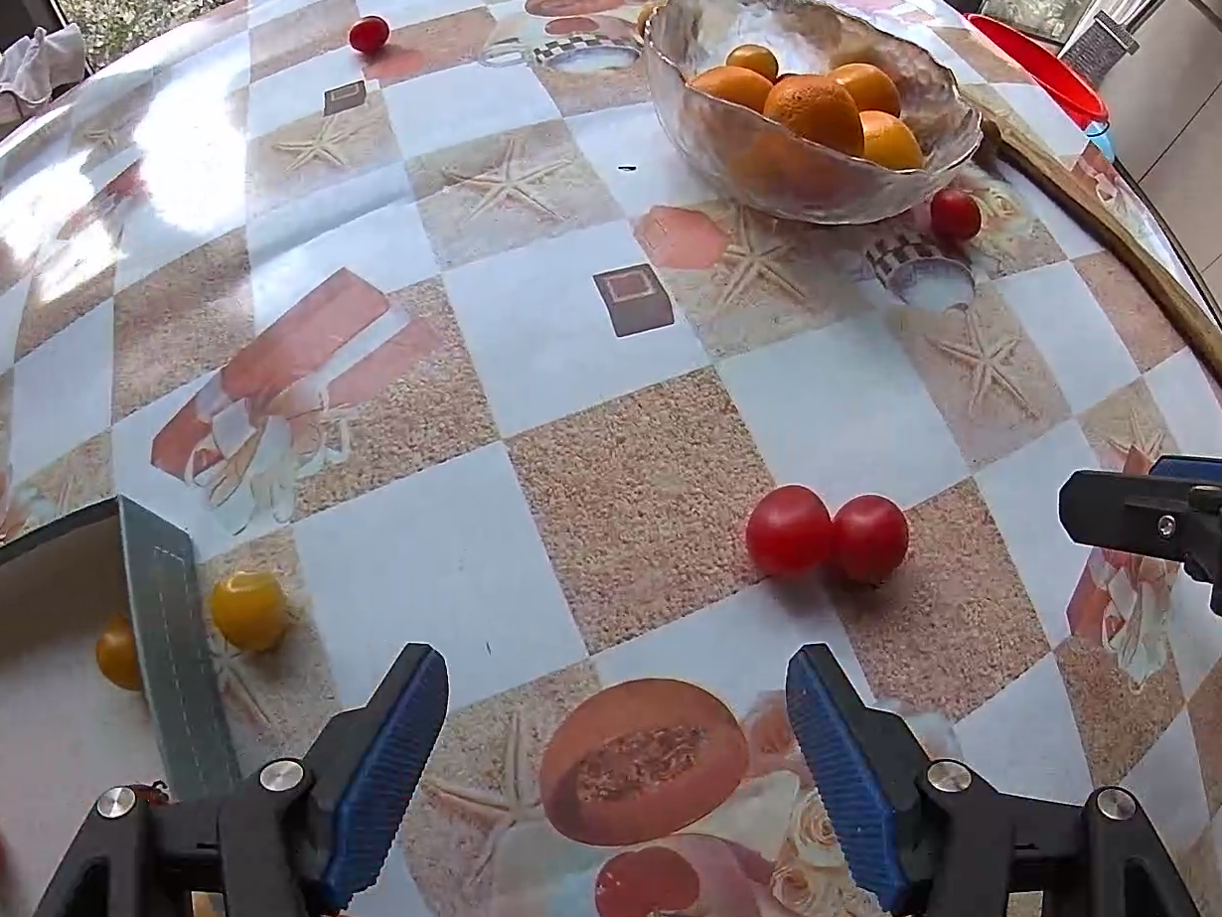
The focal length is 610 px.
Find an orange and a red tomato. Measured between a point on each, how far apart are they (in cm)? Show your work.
Orange: pixel (817, 107), depth ≈ 14.6 cm
Red tomato: pixel (789, 525), depth ≈ 14.6 cm
Gap across the image ≈ 12.1 cm
Depth gap = 14.6 - 14.6 = 0.0 cm
Total distance = √(gap across the image² + depth gap²) = √(12.1² + 0.0²) = 12.1 cm
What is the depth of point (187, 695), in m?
0.12
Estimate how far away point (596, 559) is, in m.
0.16
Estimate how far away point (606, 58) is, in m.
0.23
